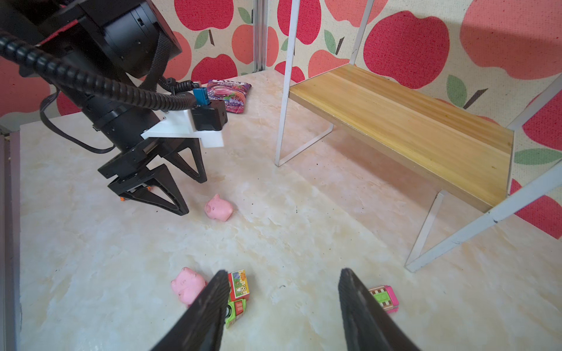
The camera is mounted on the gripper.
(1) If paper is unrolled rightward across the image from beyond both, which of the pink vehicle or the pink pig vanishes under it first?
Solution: the pink pig
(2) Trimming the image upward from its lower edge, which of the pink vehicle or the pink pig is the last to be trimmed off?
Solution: the pink pig
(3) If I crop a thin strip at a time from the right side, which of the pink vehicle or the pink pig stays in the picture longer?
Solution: the pink pig
